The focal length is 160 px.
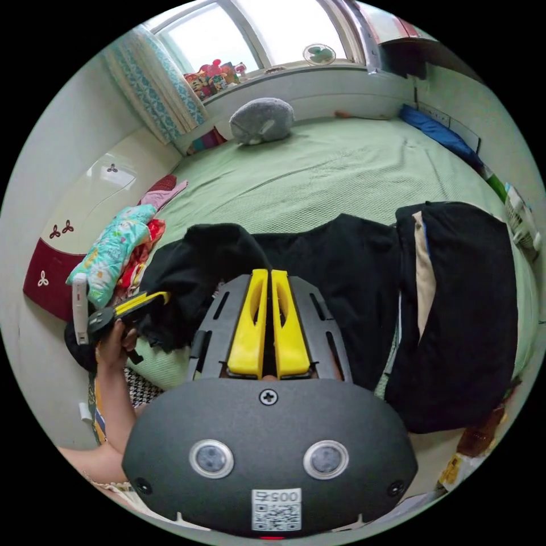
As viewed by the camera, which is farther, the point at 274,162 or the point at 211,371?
the point at 274,162

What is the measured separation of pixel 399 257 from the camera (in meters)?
0.23

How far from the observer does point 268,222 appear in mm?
410

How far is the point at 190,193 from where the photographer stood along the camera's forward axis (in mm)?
717

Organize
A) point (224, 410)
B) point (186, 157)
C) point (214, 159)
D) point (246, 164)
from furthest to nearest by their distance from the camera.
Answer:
point (186, 157), point (214, 159), point (246, 164), point (224, 410)

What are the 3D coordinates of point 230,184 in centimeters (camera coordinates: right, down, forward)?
(-19.0, -39.3, 59.7)

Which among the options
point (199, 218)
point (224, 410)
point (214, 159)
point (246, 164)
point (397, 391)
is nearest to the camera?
point (224, 410)

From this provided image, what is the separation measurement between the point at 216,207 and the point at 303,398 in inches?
24.31

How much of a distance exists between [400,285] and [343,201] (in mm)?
260

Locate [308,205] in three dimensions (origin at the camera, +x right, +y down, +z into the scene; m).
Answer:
(0.091, -0.191, 0.393)

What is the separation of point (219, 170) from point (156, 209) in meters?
0.46

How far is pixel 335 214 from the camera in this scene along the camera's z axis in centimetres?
36.2

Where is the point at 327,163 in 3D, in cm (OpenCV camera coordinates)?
(19.4, -41.3, 47.6)

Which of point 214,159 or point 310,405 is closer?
point 310,405

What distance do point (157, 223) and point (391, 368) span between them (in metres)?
1.03

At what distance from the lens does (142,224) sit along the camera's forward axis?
1.791 feet

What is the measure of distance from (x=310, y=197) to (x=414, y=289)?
0.34 metres

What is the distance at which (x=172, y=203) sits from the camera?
751 millimetres

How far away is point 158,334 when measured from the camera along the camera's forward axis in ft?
1.12

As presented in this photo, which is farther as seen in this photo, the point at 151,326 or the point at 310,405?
the point at 151,326

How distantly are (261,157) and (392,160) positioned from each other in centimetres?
59.5

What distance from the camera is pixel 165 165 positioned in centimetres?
98.9

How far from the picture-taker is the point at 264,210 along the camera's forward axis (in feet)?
1.44
